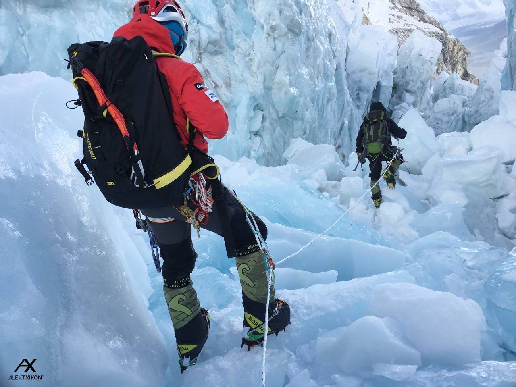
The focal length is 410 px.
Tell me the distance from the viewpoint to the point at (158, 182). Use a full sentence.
From the lens, the point at (158, 182) is about 153.8 centimeters away.
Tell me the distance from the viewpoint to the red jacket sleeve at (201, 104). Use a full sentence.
From the lens, the red jacket sleeve at (201, 104) is about 146.3 centimeters away.
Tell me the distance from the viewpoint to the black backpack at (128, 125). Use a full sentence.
From the lens, the black backpack at (128, 125) is about 142.7 centimeters away.
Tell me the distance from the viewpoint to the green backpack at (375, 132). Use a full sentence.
From the lens, the green backpack at (375, 132) is about 469.2 centimeters away.
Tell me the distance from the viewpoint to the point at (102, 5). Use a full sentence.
From the lens, the point at (102, 5) is about 596.2 centimeters away.
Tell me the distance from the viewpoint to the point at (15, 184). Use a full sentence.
From the lens, the point at (15, 184) is about 161.7 centimeters away.
